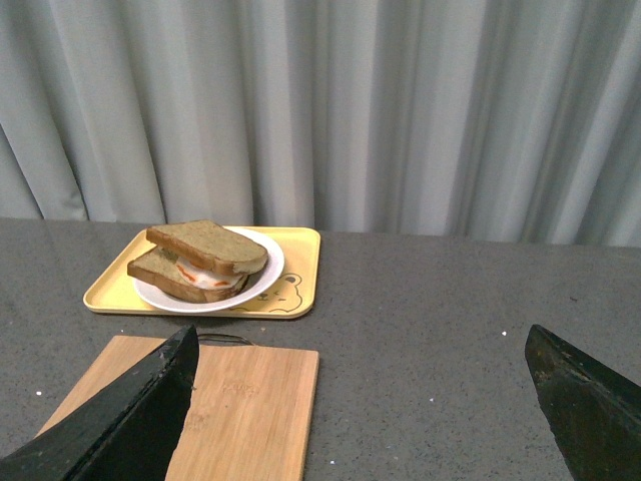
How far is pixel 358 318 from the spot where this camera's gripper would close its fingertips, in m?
0.42

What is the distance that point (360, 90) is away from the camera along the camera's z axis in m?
0.61

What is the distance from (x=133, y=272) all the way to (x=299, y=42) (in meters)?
0.40

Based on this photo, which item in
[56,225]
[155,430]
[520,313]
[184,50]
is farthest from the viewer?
[56,225]

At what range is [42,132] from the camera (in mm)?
661

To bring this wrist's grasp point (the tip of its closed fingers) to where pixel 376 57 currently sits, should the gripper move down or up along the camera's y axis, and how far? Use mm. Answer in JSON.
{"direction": "up", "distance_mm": 297}

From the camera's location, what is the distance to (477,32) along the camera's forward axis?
544 millimetres

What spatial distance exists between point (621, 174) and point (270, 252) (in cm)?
57.6

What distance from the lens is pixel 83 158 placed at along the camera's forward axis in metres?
0.69

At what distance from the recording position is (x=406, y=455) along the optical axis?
356mm

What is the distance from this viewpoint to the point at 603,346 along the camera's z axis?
471 millimetres

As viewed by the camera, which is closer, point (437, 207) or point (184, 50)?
point (184, 50)

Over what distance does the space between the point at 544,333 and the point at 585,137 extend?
65.8 cm

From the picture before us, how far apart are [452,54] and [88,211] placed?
0.70m

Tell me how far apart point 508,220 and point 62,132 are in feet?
2.57

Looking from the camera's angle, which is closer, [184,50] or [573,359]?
[573,359]

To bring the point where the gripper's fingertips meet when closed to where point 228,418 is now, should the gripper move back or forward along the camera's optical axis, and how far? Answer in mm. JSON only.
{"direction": "forward", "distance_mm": 263}

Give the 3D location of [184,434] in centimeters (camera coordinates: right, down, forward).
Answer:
(-12.2, 16.9, 35.5)

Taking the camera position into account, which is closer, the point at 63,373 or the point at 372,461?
the point at 372,461

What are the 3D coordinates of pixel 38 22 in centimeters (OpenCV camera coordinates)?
(-42.0, -33.1, 58.8)

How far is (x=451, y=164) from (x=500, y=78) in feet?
0.47

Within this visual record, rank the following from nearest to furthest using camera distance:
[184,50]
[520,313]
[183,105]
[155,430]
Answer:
[155,430] < [520,313] < [184,50] < [183,105]

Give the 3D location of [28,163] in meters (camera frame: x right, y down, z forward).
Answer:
(-0.503, -0.140, 0.680)

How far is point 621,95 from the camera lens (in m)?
0.57

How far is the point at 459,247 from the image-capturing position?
2.231ft

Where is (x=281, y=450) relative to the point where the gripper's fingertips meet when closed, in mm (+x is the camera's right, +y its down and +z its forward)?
(-41, 150, 234)

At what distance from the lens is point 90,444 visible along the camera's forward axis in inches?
2.44
